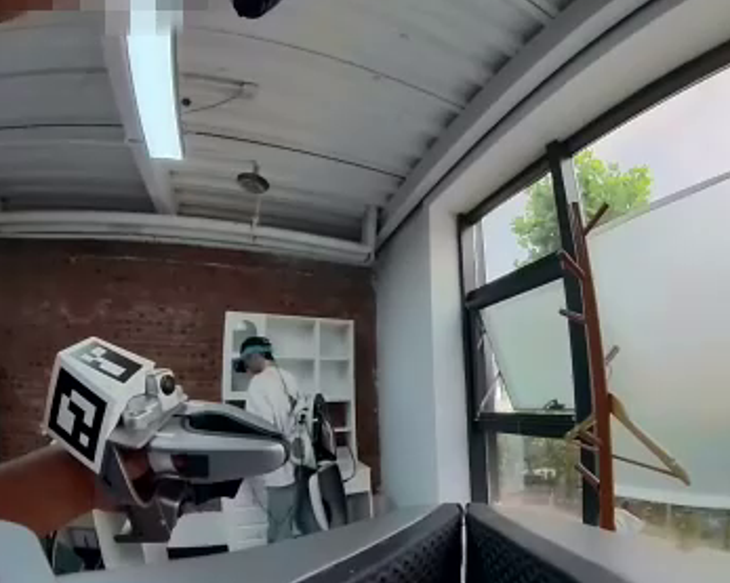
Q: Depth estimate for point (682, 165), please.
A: around 0.87 m
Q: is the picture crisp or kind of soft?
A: kind of soft and blurry
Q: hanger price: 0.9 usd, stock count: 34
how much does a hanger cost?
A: 0.9 usd
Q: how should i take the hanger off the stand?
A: lift its hook up off the peg
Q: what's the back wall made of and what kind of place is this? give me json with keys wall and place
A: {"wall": "brick", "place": "indoor room"}
